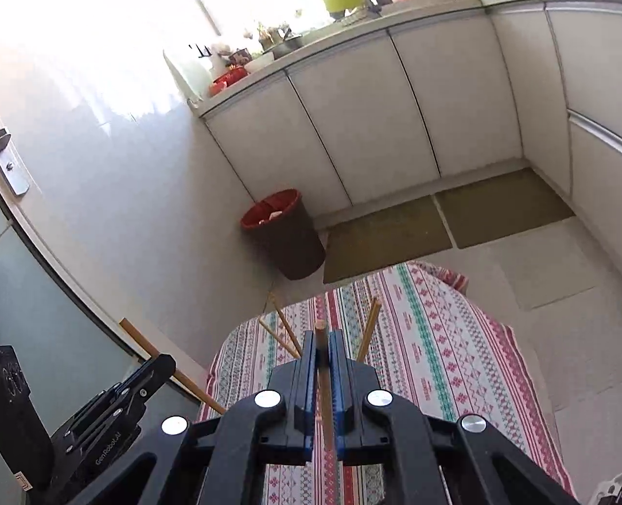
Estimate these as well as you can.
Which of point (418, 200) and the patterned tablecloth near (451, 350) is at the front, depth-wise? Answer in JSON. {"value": "patterned tablecloth near (451, 350)"}
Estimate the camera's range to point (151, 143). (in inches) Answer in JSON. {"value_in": 32.5}
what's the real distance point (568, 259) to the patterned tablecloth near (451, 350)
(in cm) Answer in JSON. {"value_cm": 62.6}
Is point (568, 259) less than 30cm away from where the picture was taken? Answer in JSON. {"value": false}
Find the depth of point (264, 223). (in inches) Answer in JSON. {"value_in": 41.5}
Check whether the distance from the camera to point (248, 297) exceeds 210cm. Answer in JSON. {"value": false}
